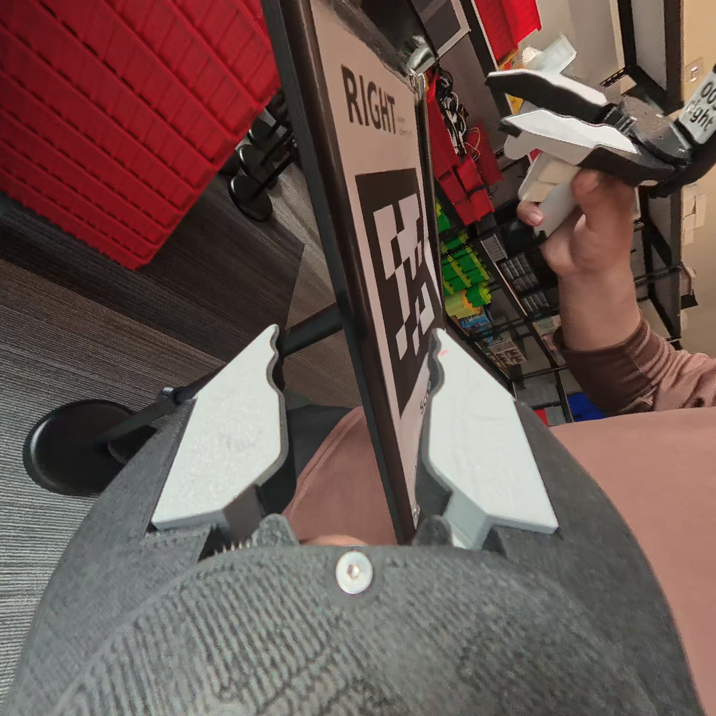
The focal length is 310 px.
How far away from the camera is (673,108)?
5.289 feet

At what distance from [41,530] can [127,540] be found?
1036mm

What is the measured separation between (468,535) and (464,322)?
3.428 meters

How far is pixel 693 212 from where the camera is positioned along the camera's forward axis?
7.222 feet

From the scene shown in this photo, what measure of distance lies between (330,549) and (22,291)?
3.920ft

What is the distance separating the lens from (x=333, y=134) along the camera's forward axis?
0.389ft

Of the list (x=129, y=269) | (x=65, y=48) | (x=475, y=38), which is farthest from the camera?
(x=475, y=38)

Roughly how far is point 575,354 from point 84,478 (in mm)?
1096

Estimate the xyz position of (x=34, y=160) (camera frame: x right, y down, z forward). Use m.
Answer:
(-0.798, -0.487, 0.759)

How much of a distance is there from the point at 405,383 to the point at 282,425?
0.127 meters

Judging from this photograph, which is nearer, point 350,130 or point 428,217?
point 350,130

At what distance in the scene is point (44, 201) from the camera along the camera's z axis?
849mm

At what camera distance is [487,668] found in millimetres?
41

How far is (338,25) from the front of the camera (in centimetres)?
12.2

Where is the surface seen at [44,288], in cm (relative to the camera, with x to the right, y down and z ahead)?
(-87.4, -19.3, 85.7)

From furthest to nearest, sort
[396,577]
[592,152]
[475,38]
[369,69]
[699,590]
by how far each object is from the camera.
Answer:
[475,38] > [592,152] > [699,590] > [369,69] > [396,577]

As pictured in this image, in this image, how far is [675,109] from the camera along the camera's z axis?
5.283 ft

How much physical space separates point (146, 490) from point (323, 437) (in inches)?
18.33

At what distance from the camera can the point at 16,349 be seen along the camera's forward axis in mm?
781

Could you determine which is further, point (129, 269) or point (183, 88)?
point (129, 269)

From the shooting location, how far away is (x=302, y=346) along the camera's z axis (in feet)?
1.181

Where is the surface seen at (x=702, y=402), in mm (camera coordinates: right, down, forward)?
(381, 49, 341)

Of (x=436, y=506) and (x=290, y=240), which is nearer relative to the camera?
(x=436, y=506)
